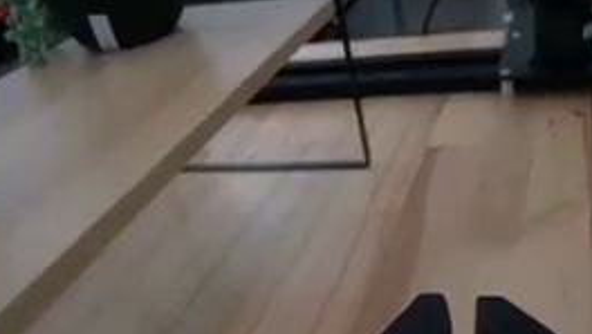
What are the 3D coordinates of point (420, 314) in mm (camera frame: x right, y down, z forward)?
(17, 20, 94)

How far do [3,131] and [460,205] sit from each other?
1.023 feet

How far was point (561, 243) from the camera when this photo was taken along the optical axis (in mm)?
474

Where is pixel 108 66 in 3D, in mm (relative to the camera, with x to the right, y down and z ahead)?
(-122, -66, 513)

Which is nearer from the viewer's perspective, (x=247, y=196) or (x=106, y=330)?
(x=106, y=330)

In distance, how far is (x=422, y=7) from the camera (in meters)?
3.21

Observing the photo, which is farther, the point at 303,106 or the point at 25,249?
the point at 303,106

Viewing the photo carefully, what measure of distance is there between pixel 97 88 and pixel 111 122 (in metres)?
0.07

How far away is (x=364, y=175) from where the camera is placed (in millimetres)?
623

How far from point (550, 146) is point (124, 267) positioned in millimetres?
358

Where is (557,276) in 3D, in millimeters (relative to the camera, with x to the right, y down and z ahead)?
(167, 70, 444)

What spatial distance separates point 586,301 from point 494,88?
13.84 inches

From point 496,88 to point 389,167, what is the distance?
174mm

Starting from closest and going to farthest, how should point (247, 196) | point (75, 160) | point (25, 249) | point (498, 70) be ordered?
point (25, 249), point (75, 160), point (247, 196), point (498, 70)

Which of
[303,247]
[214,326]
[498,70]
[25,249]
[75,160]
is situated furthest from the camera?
[498,70]

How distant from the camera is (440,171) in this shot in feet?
1.97

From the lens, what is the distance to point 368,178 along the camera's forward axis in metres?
0.62

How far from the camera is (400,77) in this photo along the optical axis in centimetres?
76.8

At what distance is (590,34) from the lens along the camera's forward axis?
0.68m

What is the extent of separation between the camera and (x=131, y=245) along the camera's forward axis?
0.61 metres

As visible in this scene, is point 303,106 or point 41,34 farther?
point 303,106

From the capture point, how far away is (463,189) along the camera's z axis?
56.7 centimetres

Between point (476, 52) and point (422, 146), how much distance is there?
0.17 metres
